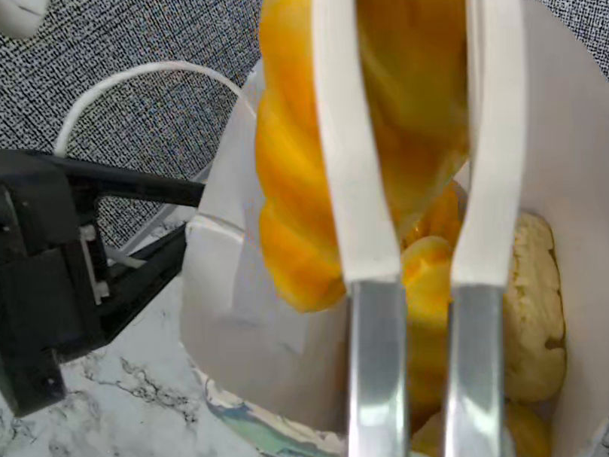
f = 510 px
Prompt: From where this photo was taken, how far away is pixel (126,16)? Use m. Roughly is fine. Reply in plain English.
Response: Pixel (126,16) appears at a camera distance of 0.57m.

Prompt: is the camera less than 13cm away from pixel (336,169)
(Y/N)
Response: Y.

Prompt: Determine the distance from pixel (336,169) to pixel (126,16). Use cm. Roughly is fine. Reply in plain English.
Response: The 3D distance between pixel (336,169) and pixel (126,16) comes to 56cm.

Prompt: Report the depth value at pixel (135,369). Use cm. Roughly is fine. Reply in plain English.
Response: The estimated depth of pixel (135,369) from the camera is 49cm.

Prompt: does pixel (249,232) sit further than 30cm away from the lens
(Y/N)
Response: N.

